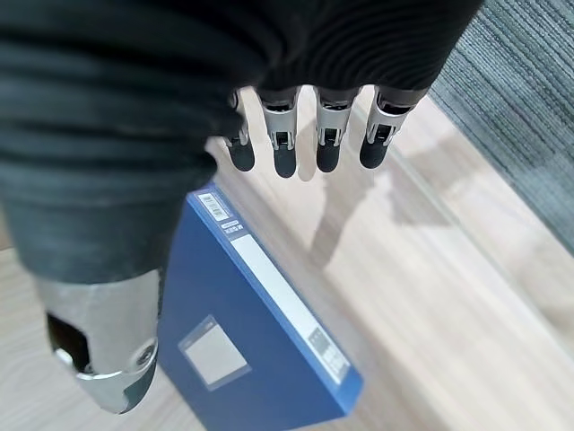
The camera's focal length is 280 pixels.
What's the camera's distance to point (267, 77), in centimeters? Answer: 8.4 cm
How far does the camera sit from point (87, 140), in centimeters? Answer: 4.1 cm
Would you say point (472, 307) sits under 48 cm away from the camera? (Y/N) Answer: Y
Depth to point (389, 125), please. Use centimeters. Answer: 13.8 cm
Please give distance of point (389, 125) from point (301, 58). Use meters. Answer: 0.081 m
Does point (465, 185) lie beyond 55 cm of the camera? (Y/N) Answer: N
